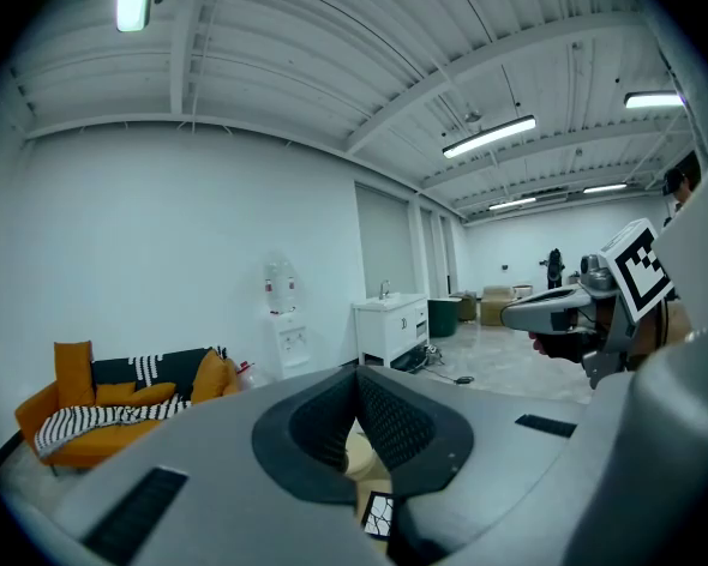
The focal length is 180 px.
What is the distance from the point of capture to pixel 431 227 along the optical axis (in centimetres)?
416.3

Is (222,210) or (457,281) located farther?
(457,281)

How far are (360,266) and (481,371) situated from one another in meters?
1.93

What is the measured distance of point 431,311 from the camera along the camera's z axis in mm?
2759

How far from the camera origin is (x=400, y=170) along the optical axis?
2.75 meters

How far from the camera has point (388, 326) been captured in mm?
1933

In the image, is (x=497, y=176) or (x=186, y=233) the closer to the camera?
(x=186, y=233)

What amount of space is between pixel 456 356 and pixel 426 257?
211.5cm

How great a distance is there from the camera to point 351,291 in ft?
7.38

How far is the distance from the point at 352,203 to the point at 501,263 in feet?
16.45

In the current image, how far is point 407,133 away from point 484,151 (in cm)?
144.8

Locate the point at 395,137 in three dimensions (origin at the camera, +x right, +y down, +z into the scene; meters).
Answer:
(0.549, -1.931, 1.978)

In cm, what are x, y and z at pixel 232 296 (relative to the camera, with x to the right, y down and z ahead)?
(-105.5, 12.3, 139.9)

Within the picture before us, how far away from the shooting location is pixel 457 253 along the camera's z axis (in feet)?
14.88

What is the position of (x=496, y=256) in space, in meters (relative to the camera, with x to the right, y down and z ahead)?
(4.319, -0.807, 4.655)

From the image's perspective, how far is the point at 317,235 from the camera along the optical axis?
1975 millimetres

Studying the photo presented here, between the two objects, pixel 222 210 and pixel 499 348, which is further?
pixel 499 348

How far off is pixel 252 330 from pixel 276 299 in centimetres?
40.0

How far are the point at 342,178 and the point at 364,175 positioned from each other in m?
0.47

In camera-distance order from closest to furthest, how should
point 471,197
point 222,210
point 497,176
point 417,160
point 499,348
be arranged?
point 222,210 < point 499,348 < point 417,160 < point 497,176 < point 471,197

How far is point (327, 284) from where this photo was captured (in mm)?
2027

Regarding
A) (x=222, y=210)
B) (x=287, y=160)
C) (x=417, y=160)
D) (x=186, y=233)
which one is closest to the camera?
(x=186, y=233)

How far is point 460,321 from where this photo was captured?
3447 millimetres
